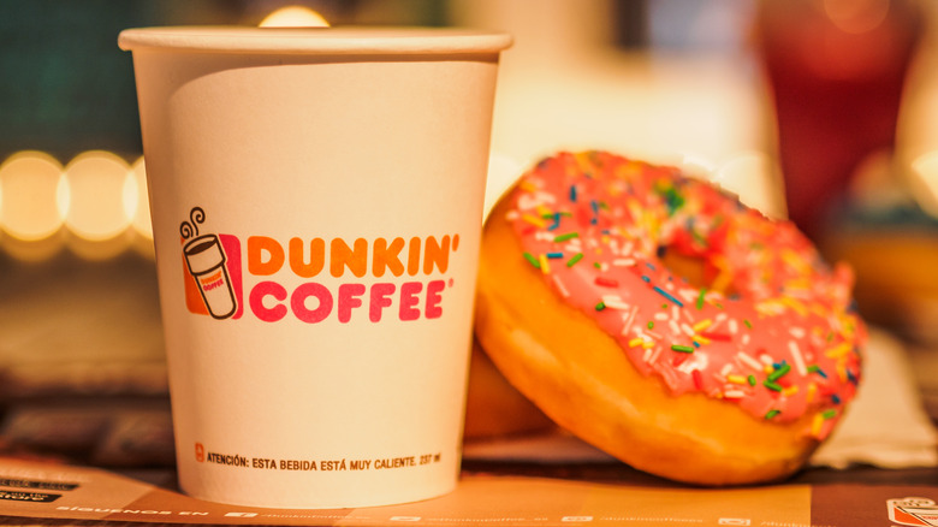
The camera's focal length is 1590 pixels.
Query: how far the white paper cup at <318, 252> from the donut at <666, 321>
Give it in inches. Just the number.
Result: 3.1
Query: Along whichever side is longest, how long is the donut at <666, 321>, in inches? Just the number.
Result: 3.4
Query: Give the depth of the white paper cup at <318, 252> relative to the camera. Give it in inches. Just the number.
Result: 12.1
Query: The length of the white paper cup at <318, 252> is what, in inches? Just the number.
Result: 3.6
